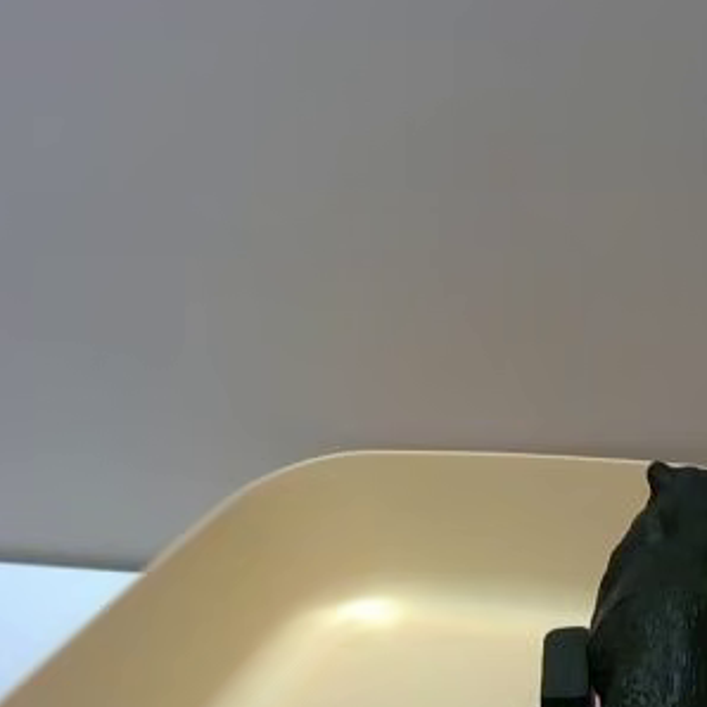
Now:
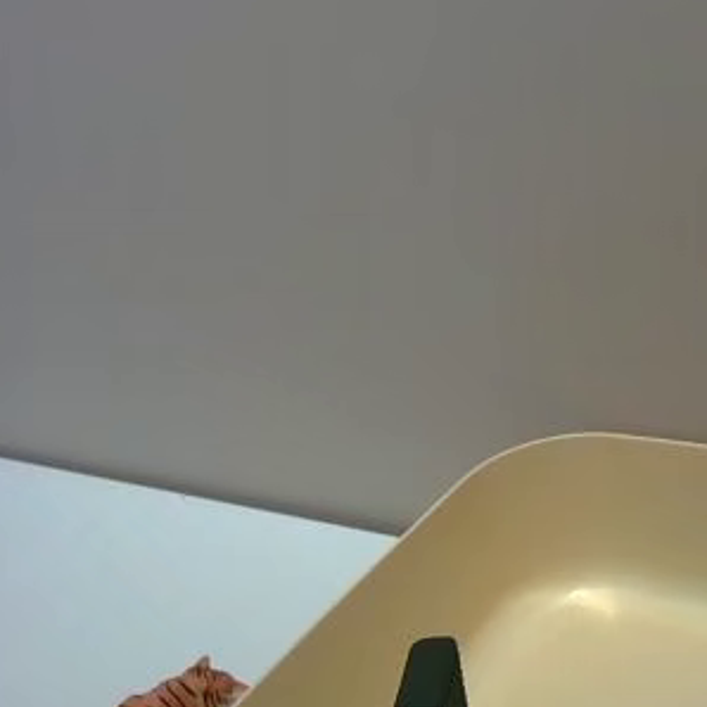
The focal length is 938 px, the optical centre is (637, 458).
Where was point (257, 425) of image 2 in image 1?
[44, 480]
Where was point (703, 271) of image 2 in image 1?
[420, 292]
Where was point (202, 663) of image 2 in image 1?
out of view
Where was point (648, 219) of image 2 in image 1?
[364, 248]
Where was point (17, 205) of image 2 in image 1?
out of view
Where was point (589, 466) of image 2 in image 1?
[353, 483]
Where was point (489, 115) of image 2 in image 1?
[209, 164]
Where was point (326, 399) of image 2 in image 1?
[107, 447]
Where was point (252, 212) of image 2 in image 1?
[8, 270]
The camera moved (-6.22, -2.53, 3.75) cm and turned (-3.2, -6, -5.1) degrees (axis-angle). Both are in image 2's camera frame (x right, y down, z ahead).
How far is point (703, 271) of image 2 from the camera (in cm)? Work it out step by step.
Same point in image 1: (420, 292)
Lens distortion: small
Without the rotation = (420, 292) rotated by (3.2, 6, 5.1) degrees = (537, 227)
Parallax in x = 537 - 703 = -166 px
Pixels from centre = 537 - 637 = -100 px
Depth = (focal length * move right - pixels from centre * move ahead) / parallax = (938 * (-6.22) - (-100) * 3.75) / (-166) = (-5834.36 - (-375)) / (-166) = -5459.36 / (-166) = 32.9 cm
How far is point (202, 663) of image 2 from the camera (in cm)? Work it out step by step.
Same point in image 1: out of view, so can't triangulate
Estimated depth ~ 35.0 cm
